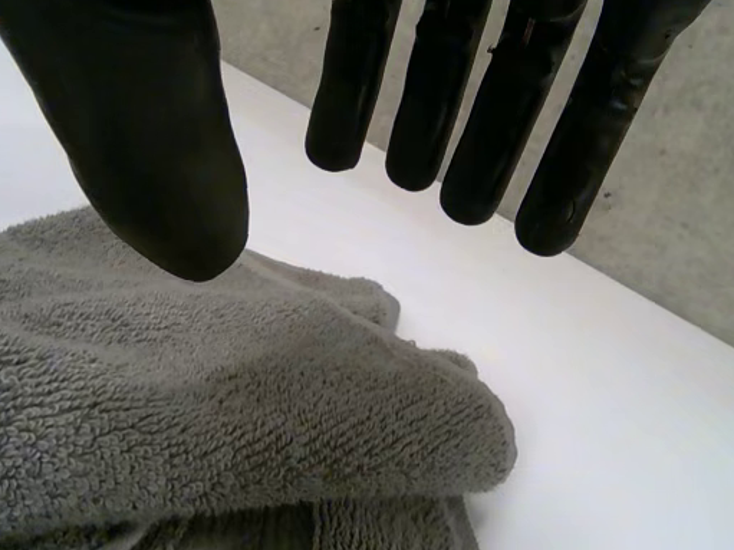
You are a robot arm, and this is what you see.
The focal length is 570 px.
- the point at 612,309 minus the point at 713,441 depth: 15.0 cm.
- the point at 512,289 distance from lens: 48.8 cm.
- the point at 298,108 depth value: 74.1 cm.
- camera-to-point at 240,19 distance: 79.0 cm.
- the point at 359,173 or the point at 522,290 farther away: The point at 359,173.
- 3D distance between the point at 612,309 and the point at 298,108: 46.0 cm.
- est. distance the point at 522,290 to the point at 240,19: 57.4 cm.
